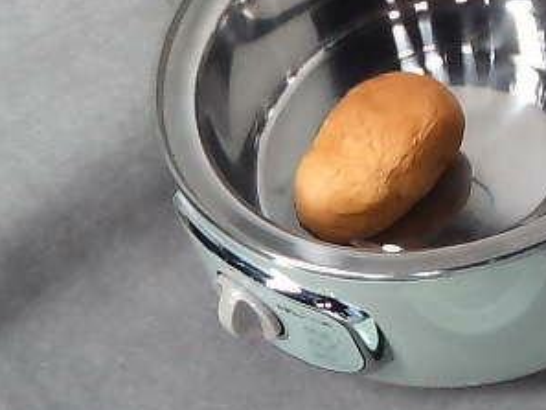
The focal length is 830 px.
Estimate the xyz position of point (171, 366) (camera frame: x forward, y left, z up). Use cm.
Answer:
(46.7, 5.8, -9.3)

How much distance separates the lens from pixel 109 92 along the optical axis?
0.599 metres

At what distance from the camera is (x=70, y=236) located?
0.540m

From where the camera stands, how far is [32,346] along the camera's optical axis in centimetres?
50.2

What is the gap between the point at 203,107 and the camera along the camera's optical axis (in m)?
0.409

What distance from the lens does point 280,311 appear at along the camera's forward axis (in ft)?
1.162

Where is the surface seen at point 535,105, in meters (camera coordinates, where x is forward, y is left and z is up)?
(0.448, -0.135, 0.050)

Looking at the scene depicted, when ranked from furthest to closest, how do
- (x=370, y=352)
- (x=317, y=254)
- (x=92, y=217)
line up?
1. (x=92, y=217)
2. (x=370, y=352)
3. (x=317, y=254)

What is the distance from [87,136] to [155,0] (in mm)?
124

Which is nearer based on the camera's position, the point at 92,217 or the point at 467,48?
the point at 467,48

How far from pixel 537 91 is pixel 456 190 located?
67mm

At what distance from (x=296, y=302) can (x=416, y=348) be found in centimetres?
5.7

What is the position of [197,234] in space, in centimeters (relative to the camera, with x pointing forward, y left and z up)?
(37.0, 3.4, -1.3)

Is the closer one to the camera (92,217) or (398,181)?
(398,181)

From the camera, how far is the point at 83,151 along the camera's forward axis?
1.889ft

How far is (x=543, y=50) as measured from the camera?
43.7cm

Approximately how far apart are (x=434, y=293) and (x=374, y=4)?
20.3 centimetres

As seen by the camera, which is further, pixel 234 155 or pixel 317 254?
pixel 234 155

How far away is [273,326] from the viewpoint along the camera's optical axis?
36.6 cm

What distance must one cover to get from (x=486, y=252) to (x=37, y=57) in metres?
0.444

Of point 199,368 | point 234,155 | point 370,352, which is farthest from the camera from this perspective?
point 199,368

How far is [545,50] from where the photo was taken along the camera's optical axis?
0.436 meters

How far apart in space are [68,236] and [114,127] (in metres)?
0.087
